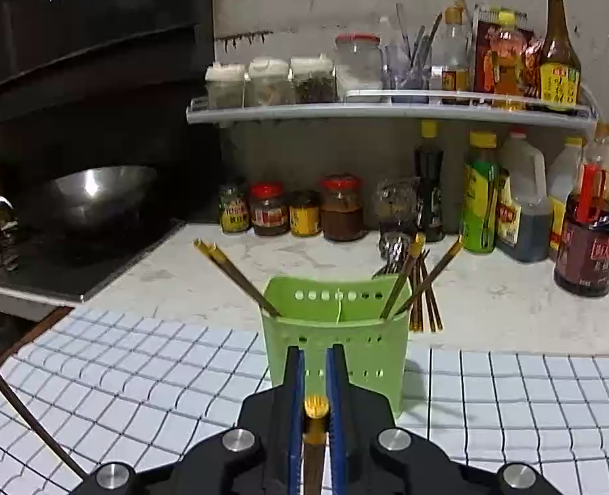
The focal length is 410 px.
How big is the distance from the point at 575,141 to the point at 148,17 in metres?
0.956

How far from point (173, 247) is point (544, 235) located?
0.793 meters

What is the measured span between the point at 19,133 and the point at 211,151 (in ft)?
2.396

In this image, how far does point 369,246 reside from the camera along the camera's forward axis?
2.725ft

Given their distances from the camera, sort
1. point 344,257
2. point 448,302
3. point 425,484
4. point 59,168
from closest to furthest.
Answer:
point 425,484, point 448,302, point 344,257, point 59,168

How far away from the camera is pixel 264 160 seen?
2.996 feet

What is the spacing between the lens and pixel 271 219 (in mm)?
885

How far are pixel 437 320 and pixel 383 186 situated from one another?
338mm

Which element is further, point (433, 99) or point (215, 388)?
point (433, 99)

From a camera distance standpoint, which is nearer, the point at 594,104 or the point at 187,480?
the point at 187,480

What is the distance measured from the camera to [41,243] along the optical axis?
0.936 m

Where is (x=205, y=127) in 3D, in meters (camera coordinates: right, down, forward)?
(-0.231, -0.280, 0.899)

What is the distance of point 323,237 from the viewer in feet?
2.906

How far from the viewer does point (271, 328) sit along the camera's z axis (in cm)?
37.0

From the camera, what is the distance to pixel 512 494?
0.058 meters

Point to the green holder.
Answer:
(335, 338)

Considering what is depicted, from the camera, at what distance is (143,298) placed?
0.674m

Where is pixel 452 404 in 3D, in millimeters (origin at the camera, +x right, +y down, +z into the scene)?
(163, 173, 404)
